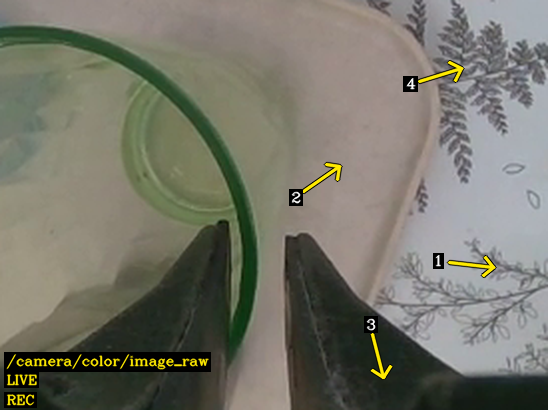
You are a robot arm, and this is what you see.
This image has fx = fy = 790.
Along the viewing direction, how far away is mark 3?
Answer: 80mm
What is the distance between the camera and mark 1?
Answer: 276mm
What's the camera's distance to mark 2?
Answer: 274mm
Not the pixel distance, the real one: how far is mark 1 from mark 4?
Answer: 70mm
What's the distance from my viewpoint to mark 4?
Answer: 262mm
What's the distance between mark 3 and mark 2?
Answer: 197mm
